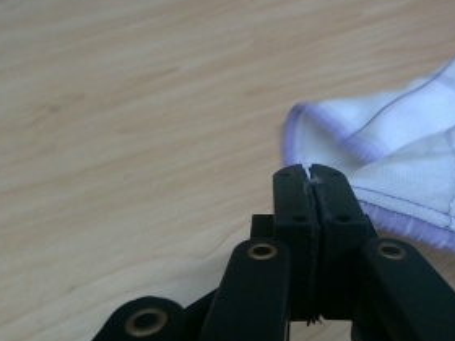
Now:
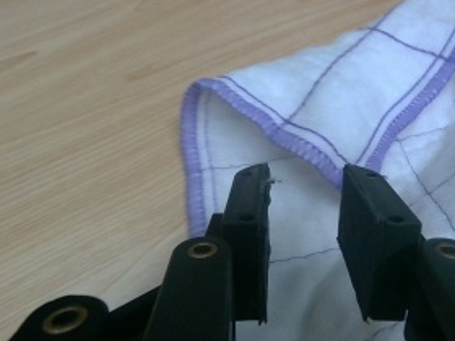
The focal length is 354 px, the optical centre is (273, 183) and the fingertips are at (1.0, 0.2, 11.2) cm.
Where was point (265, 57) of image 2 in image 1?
[348, 92]
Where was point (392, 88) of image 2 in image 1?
[445, 120]
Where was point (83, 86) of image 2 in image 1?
[214, 95]
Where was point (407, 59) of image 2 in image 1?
out of view
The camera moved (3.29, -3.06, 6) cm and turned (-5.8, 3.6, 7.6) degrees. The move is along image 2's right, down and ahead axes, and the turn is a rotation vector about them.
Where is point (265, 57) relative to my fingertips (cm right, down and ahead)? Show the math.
In image 1: (348, 92)
Lens distortion: small
Without the rotation = (348, 92) rotated by (5.8, -3.6, -7.6) degrees = (312, 46)
Shift in x = 312 - 265 = 47 px
Pixels from centre = 312 - 273 = 39 px
Depth = (focal length * move right - pixels from centre * move ahead) / shift = (354 * 3.29 - 39 * 6) / 47 = (1164.66 - 234) / 47 = 930.66 / 47 = 19.8 cm
Right of the camera = (x - centre x) * depth / focal length = (265 - 273) * 19.8 / 354 = -0.4 cm
Down from the camera = (y - centre y) * depth / focal length = (57 - 183) * 19.8 / 354 = -7.0 cm
From the fingertips = (right, down, depth) - fingertips = (-0.4, -7.0, 19.8) - (1.0, 0.2, 11.2) = (-1.4, -7.2, 8.6) cm
Would closing now pinch that exact spot? no
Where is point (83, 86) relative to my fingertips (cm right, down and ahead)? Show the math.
In image 1: (214, 95)
Lens distortion: small
Without the rotation = (214, 95) rotated by (5.8, -3.6, -7.6) degrees = (175, 65)
Shift in x = 175 - 83 = 92 px
Pixels from centre = 175 - 273 = -98 px
Depth = (focal length * move right - pixels from centre * move ahead) / shift = (354 * 3.29 - (-98) * 6) / 92 = (1164.66 - (-588)) / 92 = 1752.66 / 92 = 19.1 cm
Right of the camera = (x - centre x) * depth / focal length = (83 - 273) * 19.1 / 354 = -10.3 cm
Down from the camera = (y - centre y) * depth / focal length = (86 - 183) * 19.1 / 354 = -5.2 cm
From the fingertips = (right, down, depth) - fingertips = (-10.3, -5.2, 19.1) - (1.0, 0.2, 11.2) = (-11.3, -5.4, 7.9) cm
Would closing now pinch that exact spot? no
